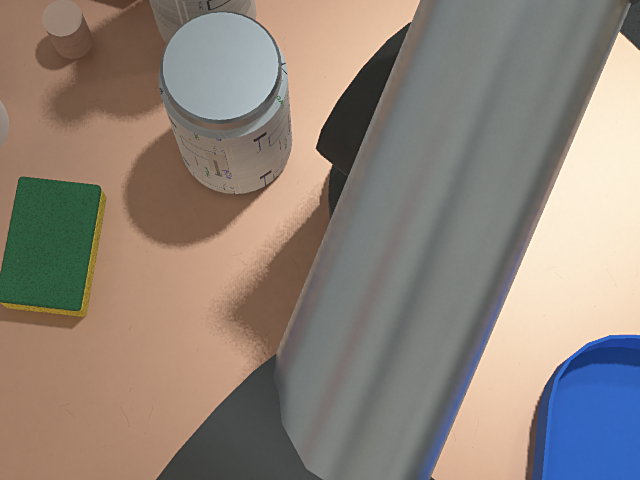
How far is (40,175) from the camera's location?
0.860 m

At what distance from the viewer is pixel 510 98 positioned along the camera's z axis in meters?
0.456

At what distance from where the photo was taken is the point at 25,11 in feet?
2.933

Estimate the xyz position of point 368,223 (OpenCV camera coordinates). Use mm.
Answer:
(19, -7, 470)

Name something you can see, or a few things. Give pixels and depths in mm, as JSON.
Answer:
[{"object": "sponge", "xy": [52, 246], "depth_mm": 819}, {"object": "cylinder", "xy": [67, 29], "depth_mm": 847}]

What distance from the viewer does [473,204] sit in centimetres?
46.0

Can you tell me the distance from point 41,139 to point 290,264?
20.7 centimetres

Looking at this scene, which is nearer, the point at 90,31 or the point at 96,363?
the point at 96,363

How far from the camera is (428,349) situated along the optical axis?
0.467 metres

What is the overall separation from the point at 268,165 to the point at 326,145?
0.106 meters

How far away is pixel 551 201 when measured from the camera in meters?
0.855

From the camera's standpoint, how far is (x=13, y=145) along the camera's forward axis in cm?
86.6

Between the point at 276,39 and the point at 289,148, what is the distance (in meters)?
0.096

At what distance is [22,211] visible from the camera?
82.5 cm

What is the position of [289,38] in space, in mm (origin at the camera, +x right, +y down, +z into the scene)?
(-23, -152, 888)

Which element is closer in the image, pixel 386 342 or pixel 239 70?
pixel 386 342

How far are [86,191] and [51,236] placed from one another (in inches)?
1.57
